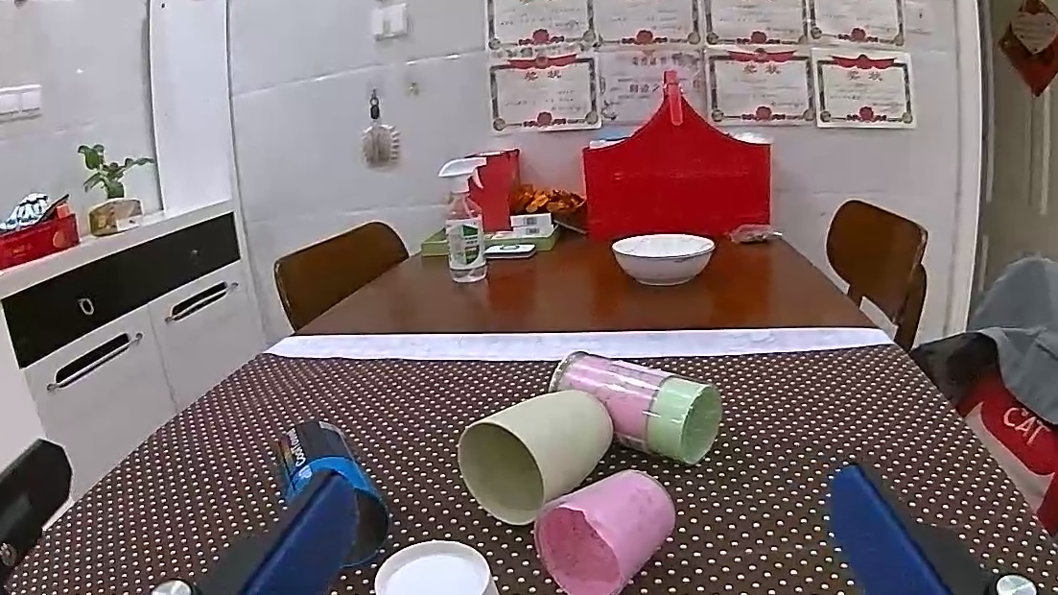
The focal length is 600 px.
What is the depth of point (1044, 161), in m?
1.774
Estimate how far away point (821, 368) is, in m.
0.607
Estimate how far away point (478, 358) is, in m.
0.691
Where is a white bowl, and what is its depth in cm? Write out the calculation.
Pixel: (663, 258)
Edge pixels: (615, 260), (709, 260)
Apparent span = 709 - 615 = 94 px
True span ≈ 14.9 cm
Distance from the camera = focal length × true span / apparent span = 600 × 14.9 / 94 = 95.1 cm
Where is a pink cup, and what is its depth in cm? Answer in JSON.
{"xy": [605, 536], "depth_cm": 31.1}
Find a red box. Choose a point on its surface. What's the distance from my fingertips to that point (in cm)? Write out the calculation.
Where the fingertips would meet: pixel (599, 467), depth ≈ 12.9 cm
Red box: pixel (677, 191), depth ≈ 126.1 cm
Ahead = object depth - fingertip depth = 126.1 - 12.9 = 113.2 cm
Right of the fingertips ≈ 18.0 cm
Down from the fingertips ≈ -27.9 cm
Distance = √(ahead² + right² + down²) = √(113.2² + 18.0² + (-27.9)²) = 118.0 cm
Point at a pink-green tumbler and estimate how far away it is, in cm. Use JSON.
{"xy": [639, 402], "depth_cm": 45.3}
